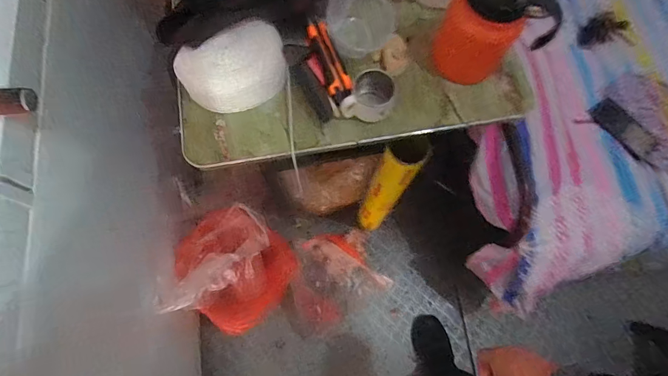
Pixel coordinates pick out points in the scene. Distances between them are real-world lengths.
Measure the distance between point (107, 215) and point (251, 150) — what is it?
336mm

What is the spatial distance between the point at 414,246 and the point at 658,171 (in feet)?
2.166

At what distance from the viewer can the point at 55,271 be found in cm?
53.5

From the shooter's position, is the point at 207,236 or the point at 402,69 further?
the point at 207,236

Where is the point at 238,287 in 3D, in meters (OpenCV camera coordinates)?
(-0.246, 0.255, 0.958)

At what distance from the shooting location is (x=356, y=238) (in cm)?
123.9

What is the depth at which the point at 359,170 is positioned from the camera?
1004 mm

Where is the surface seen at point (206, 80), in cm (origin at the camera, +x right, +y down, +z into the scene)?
(-19.6, -16.5, 57.3)

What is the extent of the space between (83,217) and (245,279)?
428 millimetres

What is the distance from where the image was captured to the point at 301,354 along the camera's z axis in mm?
1174

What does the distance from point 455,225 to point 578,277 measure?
16.61 inches

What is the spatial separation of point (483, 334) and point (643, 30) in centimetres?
100.7

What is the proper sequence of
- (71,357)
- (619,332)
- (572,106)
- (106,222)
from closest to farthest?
1. (71,357)
2. (106,222)
3. (572,106)
4. (619,332)

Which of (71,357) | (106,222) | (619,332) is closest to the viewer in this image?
(71,357)

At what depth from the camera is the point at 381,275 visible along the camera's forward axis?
1.188 m

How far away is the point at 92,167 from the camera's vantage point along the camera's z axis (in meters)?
0.665

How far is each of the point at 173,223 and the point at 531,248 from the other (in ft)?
2.812

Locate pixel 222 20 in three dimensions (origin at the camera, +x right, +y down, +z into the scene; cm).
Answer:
(-18.4, -27.6, 61.6)

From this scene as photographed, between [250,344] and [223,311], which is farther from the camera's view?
[250,344]

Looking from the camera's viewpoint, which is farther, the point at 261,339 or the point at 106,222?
the point at 261,339

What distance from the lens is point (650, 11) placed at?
1054 millimetres

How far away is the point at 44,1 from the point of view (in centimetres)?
58.4

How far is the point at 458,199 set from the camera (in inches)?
47.50
